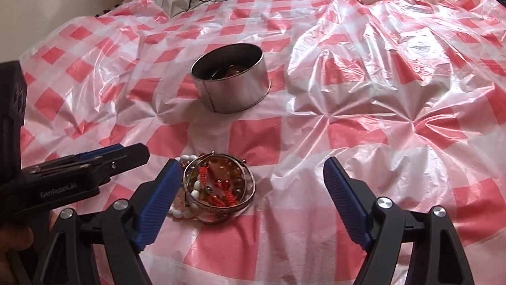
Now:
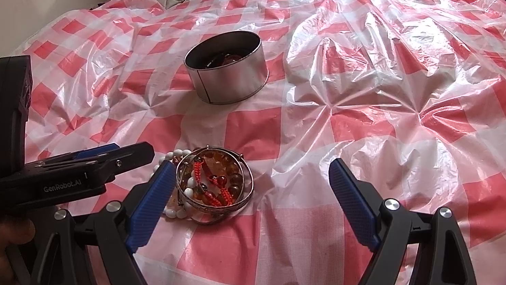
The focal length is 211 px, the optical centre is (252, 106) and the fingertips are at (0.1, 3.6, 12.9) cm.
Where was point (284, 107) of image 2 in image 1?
[284, 117]
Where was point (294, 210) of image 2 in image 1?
[291, 210]
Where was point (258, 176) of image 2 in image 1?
[259, 180]
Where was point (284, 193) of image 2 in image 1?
[283, 195]
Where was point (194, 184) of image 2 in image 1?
[200, 186]
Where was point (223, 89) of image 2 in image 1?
[227, 99]
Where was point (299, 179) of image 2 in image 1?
[297, 183]
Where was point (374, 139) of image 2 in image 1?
[366, 146]
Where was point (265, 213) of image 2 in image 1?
[265, 213]
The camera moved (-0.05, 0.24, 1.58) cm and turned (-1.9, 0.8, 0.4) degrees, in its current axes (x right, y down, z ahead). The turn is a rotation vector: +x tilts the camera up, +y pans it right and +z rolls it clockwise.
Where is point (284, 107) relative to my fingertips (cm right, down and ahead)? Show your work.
Same point in image 1: (284, 117)
Lens distortion: small
With the camera's turn undone = (284, 117) rotated by (1.9, -0.8, -0.4) degrees = (281, 110)
Shift in x = 281 - 284 = -3 px, too small to triangulate
Depth by eye ~ 20.6 cm
Right of the camera = (x - centre x) * depth / focal length = (284 - 252) * 20.6 / 211 = 3.1 cm
Down from the camera = (y - centre y) * depth / focal length = (107 - 106) * 20.6 / 211 = 0.1 cm
From the fingertips = (right, down, depth) - fingertips = (3.1, 0.1, 20.6) - (0.1, 3.6, 12.9) = (3.0, -3.5, 7.7) cm
Between the fingers? no
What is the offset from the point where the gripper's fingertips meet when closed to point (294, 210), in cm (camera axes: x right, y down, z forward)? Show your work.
Same point in image 1: (291, 210)
Lens distortion: too large to triangulate
Depth by eye ~ 12.1 cm
Right of the camera ~ 2.7 cm
Down from the camera ~ 6.6 cm
From the fingertips = (right, down, depth) - fingertips = (2.7, 6.6, 12.1) - (0.1, 3.6, 12.9) = (2.6, 3.0, -0.8) cm
Between the fingers? no
